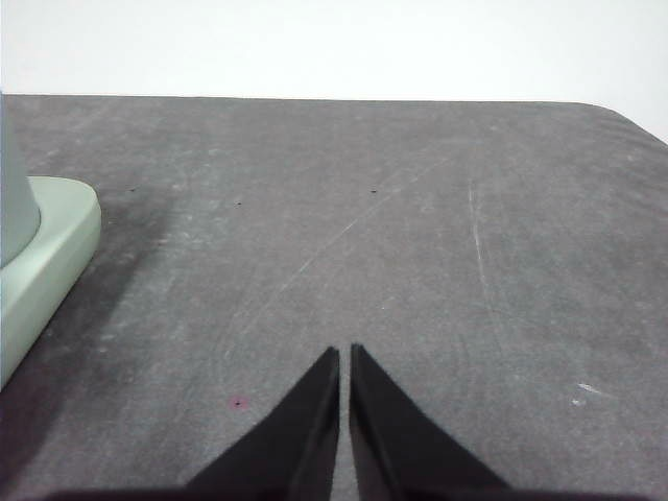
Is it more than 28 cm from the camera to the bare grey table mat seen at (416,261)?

yes

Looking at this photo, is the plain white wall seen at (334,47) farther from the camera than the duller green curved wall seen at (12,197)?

yes

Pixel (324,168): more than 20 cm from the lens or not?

yes

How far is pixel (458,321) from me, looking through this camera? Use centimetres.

30.6 cm

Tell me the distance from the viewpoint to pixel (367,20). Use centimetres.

63.0 cm

